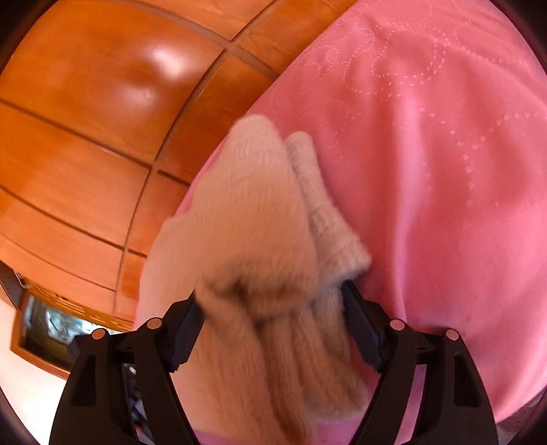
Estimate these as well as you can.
<question>What is the range offset of the spot at 362,89 behind the spot at 302,348? Tell me briefly.</question>
<answer>Approximately 0.072 m.</answer>
<question>Please tell me whether the pink bedspread seen at 427,171 or the spot at 299,140 is farther from the camera. Tell me briefly.</question>
<answer>The spot at 299,140 sits farther back.</answer>
<question>More than 0.6 m between the camera and the spot at 274,117?</question>
<answer>No</answer>
<question>Estimate the distance from the camera to the spot at 206,306. Tell me briefly.</question>
<answer>0.102 m, roughly.</answer>
<question>The spot at 408,172 is less than 0.08 m from camera, true?</question>
<answer>No</answer>
<question>Guess how far the spot at 378,315 is from the lens. Tell me briefly.</question>
<answer>The spot at 378,315 sits about 0.081 m away.</answer>
<question>Kindly provide the distance between the pink bedspread seen at 427,171 and the spot at 299,140. Tell me briefly.</question>
<answer>Estimated: 0.114 m.</answer>
<question>Please compute the straight-line distance between the spot at 274,117 and the spot at 408,172. Tell me briefly.</question>
<answer>Looks like 0.246 m.</answer>
